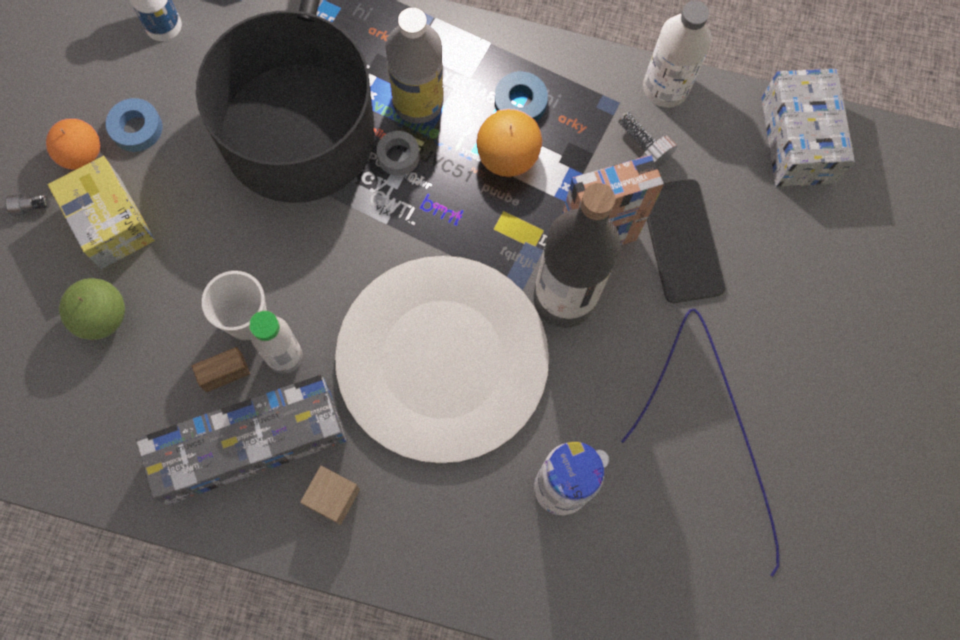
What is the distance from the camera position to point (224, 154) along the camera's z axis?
1170mm

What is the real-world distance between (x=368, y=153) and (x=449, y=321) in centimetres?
23.8

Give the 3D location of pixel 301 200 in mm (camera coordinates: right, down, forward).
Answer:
(-219, -147, 1230)

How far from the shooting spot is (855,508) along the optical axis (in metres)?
1.146

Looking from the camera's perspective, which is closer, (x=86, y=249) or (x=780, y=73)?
(x=86, y=249)

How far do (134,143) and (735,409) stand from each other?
31.32 inches

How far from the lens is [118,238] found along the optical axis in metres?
1.165

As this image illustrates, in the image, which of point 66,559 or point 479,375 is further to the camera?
point 66,559

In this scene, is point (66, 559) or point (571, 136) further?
point (66, 559)

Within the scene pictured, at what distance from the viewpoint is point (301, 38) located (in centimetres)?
123.1

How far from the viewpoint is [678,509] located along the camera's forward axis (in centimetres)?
114.1

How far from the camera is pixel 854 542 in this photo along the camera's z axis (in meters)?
1.135

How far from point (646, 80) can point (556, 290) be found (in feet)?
1.167

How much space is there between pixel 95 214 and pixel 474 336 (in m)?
0.463

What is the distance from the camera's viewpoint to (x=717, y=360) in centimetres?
118.9

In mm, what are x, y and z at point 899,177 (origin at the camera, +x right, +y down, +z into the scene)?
(531, -180, 1267)

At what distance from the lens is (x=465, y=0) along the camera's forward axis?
2.274 meters
